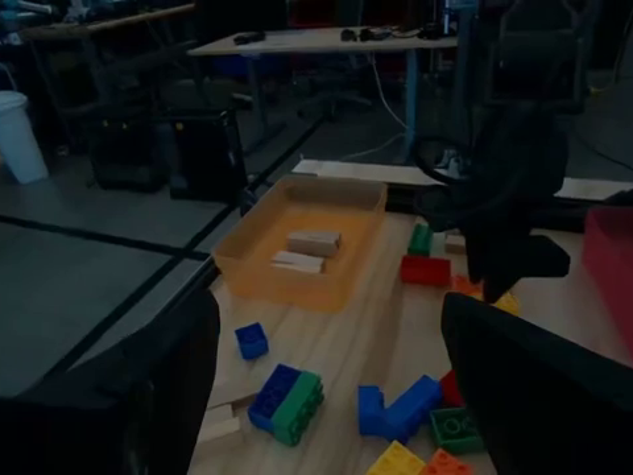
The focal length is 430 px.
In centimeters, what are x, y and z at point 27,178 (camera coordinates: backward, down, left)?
(-313.3, -44.6, 219.8)

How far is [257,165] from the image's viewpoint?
3022mm

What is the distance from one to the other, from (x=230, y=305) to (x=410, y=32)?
2.507m

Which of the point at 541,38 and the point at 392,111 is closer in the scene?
the point at 541,38

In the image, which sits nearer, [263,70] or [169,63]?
[169,63]

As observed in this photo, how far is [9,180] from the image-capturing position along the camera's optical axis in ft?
10.650

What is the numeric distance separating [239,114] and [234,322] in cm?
352.5

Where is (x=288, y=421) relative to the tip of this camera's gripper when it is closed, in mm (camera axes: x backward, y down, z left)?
(-272, 146, 31)

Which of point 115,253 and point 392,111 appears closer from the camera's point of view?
point 115,253

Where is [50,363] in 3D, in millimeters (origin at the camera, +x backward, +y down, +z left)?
(-1605, 491, 1036)

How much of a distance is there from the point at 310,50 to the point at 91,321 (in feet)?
6.414

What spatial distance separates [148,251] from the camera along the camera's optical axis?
2.230 m

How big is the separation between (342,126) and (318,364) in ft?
10.661

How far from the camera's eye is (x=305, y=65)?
4117 millimetres

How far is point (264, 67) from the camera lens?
12.779ft

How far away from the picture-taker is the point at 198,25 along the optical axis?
366.1 cm

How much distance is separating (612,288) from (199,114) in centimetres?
232.4

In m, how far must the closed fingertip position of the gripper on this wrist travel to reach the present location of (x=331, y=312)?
0.441

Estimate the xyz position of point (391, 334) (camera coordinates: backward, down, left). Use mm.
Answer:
(-506, 114, -87)

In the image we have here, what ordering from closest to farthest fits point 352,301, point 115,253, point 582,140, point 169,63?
point 352,301 < point 115,253 < point 582,140 < point 169,63

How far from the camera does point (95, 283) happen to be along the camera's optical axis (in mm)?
2027

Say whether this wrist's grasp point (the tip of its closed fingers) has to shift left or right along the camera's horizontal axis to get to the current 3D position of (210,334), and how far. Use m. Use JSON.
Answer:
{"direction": "left", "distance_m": 0.029}

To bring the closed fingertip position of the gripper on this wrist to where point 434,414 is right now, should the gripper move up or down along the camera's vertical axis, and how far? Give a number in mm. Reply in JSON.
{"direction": "down", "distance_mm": 141}

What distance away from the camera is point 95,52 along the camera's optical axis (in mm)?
3055

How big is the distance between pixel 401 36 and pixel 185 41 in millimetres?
2070

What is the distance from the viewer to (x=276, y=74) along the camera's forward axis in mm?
4215

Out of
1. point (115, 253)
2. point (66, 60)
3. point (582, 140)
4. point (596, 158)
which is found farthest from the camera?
point (66, 60)
